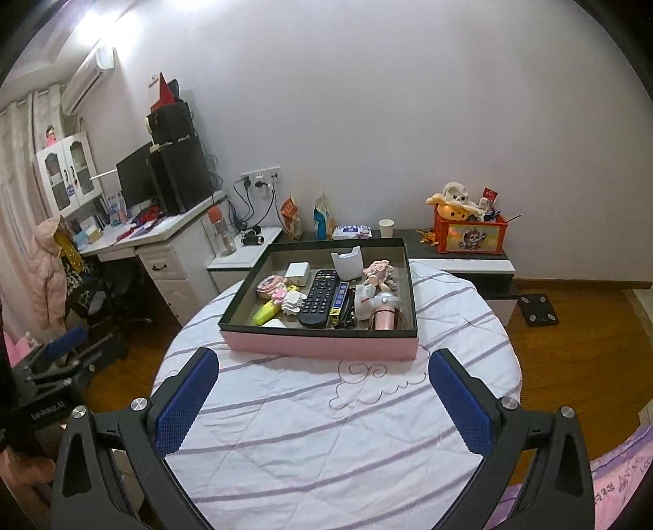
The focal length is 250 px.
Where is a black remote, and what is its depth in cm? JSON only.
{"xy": [320, 298], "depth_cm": 41.9}
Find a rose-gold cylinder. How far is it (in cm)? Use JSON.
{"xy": [384, 318], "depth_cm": 32.5}
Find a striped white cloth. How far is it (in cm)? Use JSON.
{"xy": [327, 428], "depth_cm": 25.6}
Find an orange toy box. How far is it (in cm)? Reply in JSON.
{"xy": [469, 232], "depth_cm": 94.3}
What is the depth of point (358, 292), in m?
0.369
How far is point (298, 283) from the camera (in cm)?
46.9
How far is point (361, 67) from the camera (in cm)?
81.7
